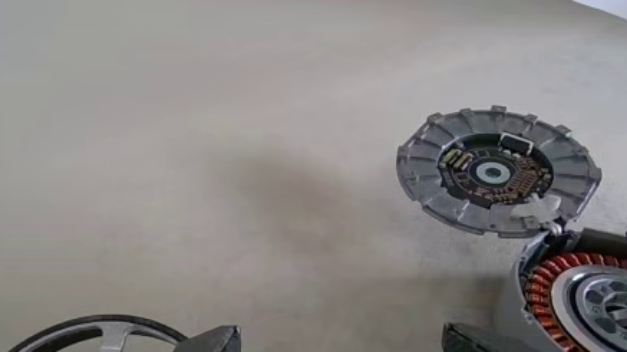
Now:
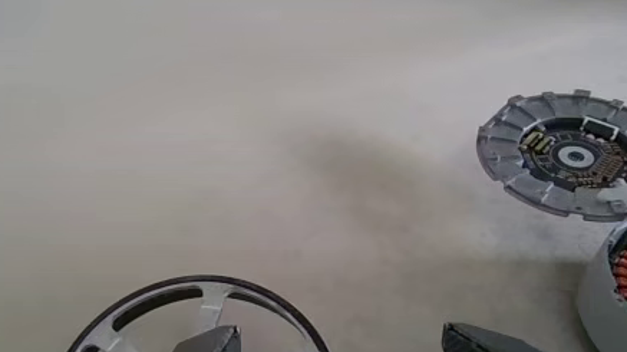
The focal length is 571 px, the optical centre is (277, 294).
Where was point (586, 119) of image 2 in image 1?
[502, 135]
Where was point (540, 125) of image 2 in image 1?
[458, 142]
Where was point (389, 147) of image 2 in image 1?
[314, 167]
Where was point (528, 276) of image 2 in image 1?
[448, 294]
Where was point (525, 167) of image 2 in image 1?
[443, 185]
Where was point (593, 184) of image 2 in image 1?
[508, 200]
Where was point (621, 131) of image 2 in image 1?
[536, 146]
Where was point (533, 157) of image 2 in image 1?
[451, 174]
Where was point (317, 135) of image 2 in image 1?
[243, 158]
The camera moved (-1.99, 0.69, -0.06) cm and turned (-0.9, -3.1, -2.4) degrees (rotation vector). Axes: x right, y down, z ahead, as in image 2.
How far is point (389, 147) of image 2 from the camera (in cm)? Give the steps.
Match in image 1: (314, 167)
Lens distortion: small
With the camera's turn undone = (314, 167) rotated by (0.9, 3.1, 2.4) degrees = (351, 159)
Parallax in x = 351 - 389 = -38 px
Pixels from centre = 351 - 277 = 74 px
Depth = (focal length × move right - pixels from centre × move ahead) / parallax = (571 × (-1.99) - 74 × (-0.06)) / (-38) = (-1136.29 - (-4.44)) / (-38) = -1131.85 / (-38) = 29.8 cm
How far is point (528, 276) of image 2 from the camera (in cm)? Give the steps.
Match in image 1: (448, 294)
Lens distortion: small
With the camera's turn undone = (448, 294) rotated by (0.9, 3.1, 2.4) degrees = (482, 293)
Parallax in x = 482 - 528 = -46 px
Pixels from centre = 482 - 277 = 205 px
Depth = (focal length × move right - pixels from centre × move ahead) / parallax = (571 × (-1.99) - 205 × (-0.06)) / (-46) = (-1136.29 - (-12.3)) / (-46) = -1123.99 / (-46) = 24.4 cm
